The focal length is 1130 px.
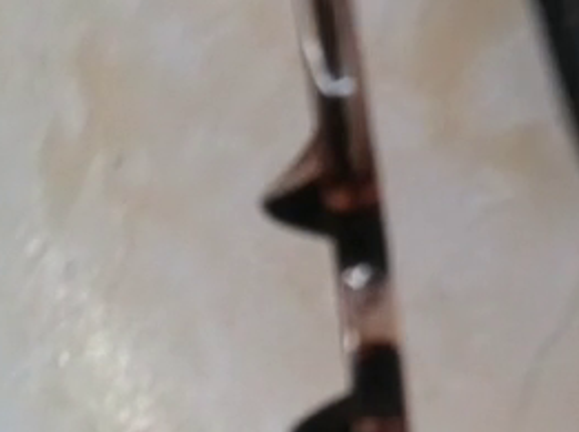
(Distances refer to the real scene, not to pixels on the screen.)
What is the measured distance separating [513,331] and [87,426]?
10.1cm

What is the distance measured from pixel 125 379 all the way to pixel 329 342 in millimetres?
50

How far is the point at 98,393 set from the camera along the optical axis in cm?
26.1

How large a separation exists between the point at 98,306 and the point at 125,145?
40mm

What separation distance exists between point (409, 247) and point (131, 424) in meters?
0.075

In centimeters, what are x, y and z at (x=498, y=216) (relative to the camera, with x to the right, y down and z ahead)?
(4.5, 0.0, 24.0)

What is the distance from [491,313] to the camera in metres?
0.235

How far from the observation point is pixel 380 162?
25.3 centimetres

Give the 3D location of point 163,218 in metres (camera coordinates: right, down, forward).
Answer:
(-0.030, 0.001, 0.268)

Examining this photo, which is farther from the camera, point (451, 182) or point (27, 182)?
point (27, 182)

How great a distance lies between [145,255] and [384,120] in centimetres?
6.5

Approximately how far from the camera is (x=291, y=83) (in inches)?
10.50

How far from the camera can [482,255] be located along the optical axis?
0.239m

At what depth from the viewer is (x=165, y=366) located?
25.7 centimetres

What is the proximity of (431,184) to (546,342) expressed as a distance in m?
0.044

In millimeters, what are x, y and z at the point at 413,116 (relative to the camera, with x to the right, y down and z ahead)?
(28, -23, 253)

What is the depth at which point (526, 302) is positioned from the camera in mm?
233

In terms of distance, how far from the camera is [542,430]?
0.736ft

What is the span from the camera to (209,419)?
0.250 m
